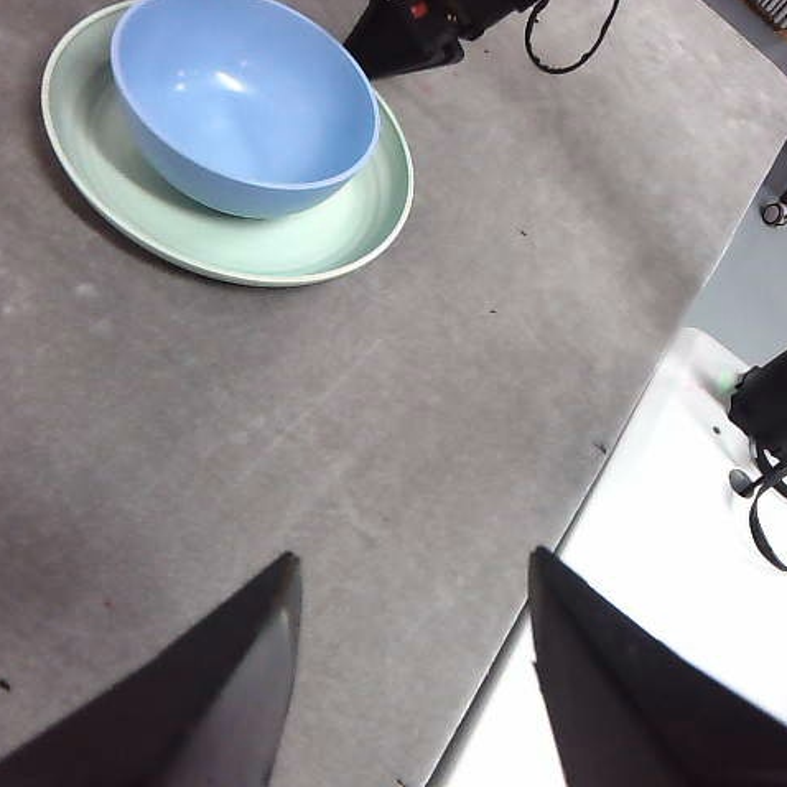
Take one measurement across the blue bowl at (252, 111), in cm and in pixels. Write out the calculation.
Real span ~ 13.3 cm
Opposite edges: (127, 107), (376, 107)
Span in pixels = 376 - 127 = 249 px
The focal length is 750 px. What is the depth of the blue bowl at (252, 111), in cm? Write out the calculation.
Depth = focal length * real span / span in pixels = 750 * 13.3 / 249 = 40.1 cm
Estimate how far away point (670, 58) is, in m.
0.73
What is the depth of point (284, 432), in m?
0.36
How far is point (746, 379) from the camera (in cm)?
50.4
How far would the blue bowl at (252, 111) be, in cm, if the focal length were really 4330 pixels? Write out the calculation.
Depth = focal length * real span / span in pixels = 4330 * 13.3 / 249 = 231.3 cm
